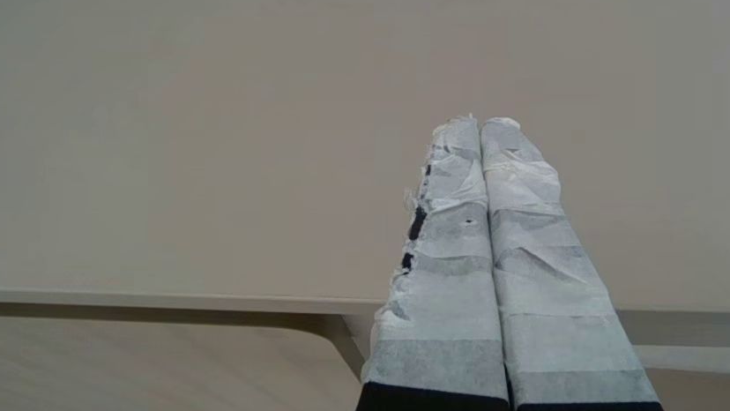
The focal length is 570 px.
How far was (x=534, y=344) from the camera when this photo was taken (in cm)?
8.2

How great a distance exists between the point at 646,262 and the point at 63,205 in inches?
10.13

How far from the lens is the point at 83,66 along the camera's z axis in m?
0.323

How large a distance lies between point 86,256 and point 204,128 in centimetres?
7.7

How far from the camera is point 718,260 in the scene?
8.62 inches

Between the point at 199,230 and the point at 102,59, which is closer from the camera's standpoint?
the point at 199,230

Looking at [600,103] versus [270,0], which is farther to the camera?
[270,0]

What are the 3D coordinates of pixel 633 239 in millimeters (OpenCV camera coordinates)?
(112, 14, 229)

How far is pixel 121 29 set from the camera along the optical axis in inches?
13.18

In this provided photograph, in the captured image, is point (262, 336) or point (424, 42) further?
point (424, 42)

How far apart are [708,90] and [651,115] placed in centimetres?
3.4

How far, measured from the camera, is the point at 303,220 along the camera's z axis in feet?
0.838

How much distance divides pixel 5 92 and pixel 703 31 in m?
0.371

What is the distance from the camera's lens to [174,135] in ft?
0.953

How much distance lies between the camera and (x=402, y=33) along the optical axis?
30.5cm

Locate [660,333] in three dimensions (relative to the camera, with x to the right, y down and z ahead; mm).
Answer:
(116, 51, 216)

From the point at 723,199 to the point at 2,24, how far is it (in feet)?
1.299

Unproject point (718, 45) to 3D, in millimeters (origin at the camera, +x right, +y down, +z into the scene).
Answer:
(183, -83, 273)

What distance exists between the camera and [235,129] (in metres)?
0.287

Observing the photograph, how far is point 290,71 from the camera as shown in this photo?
0.302m

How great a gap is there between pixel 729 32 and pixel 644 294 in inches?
6.34
